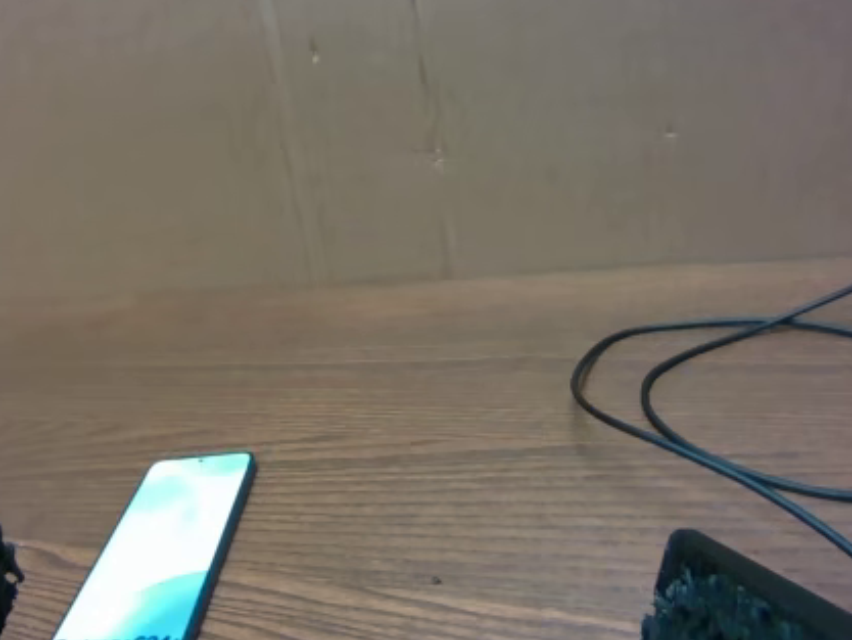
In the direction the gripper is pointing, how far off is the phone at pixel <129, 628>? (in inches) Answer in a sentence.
The gripper's remaining advance to be level with the phone at pixel <129, 628> is 6.3in.

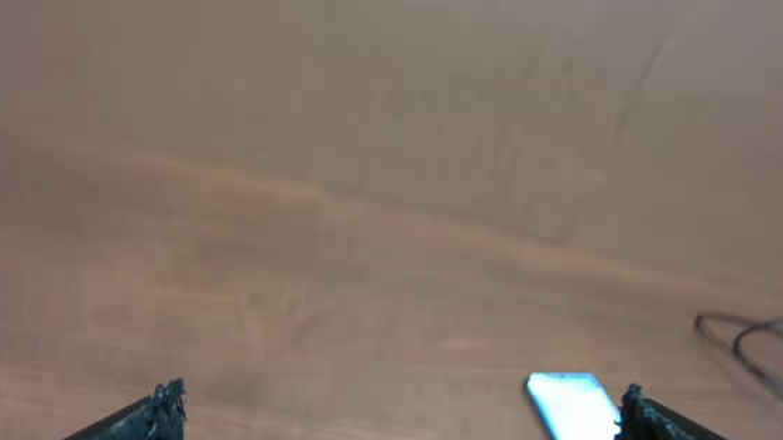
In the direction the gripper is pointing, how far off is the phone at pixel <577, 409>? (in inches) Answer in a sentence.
The gripper's remaining advance to be level with the phone at pixel <577, 409> is 8.8in.

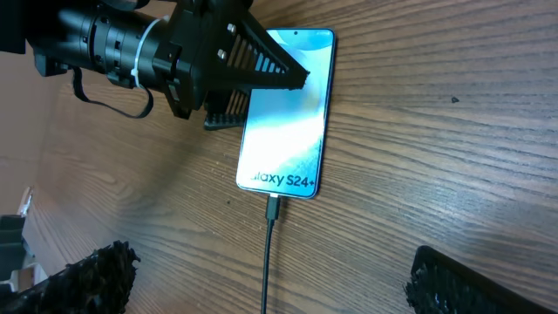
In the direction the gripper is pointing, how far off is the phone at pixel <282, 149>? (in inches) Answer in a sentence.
The gripper's remaining advance to be level with the phone at pixel <282, 149> is 6.8in.

